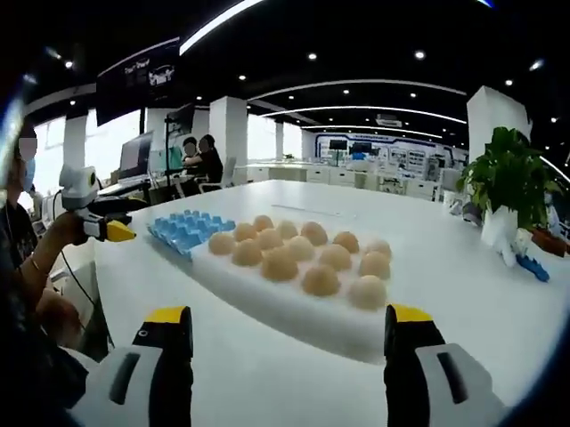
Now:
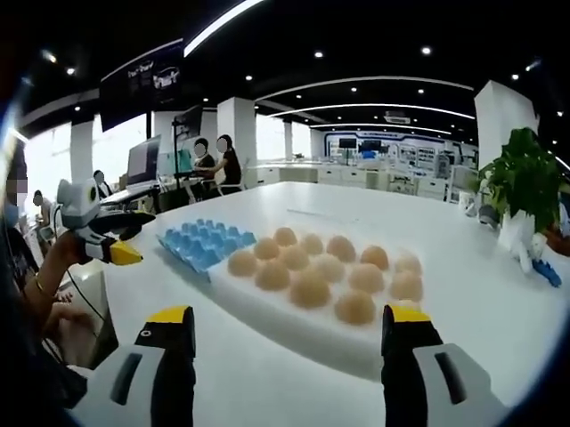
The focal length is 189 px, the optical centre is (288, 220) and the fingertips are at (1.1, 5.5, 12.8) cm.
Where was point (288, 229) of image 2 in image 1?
[266, 217]
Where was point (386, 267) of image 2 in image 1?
[356, 250]
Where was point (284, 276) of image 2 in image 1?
[257, 254]
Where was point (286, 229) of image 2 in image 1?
[264, 217]
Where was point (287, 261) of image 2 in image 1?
[261, 244]
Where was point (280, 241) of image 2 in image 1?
[259, 228]
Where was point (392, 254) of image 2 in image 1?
[363, 240]
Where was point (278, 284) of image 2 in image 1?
[251, 261]
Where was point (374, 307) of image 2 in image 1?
[339, 283]
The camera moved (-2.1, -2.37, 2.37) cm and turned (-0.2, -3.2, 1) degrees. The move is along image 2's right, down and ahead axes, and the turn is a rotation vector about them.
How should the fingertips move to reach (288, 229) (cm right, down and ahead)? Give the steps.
Same point in image 1: (266, 217)
Lens distortion: too large to triangulate
Depth by eye ≈ 33.3 cm
Right of the camera = (x − centre x) × depth / focal length = (288 − 288) × 33.3 / 189 = 0.0 cm
Down from the camera = (y − centre y) × depth / focal length = (229 − 220) × 33.3 / 189 = 1.6 cm
Offset = (right, down, depth) − fingertips = (0.0, 1.6, 33.3) − (1.1, 5.5, 12.8) = (-1.1, -3.9, 20.5) cm
Between the fingers? no
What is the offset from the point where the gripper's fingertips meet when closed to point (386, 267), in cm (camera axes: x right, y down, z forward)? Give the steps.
Same point in image 1: (356, 250)
Lens distortion: too large to triangulate
Depth by eye ≈ 23.6 cm
Right of the camera ≈ 13.9 cm
Down from the camera ≈ 6.6 cm
Offset = (right, down, depth) − fingertips = (13.9, 6.6, 23.6) − (1.1, 5.5, 12.8) = (12.8, 1.1, 10.8) cm
Between the fingers? no
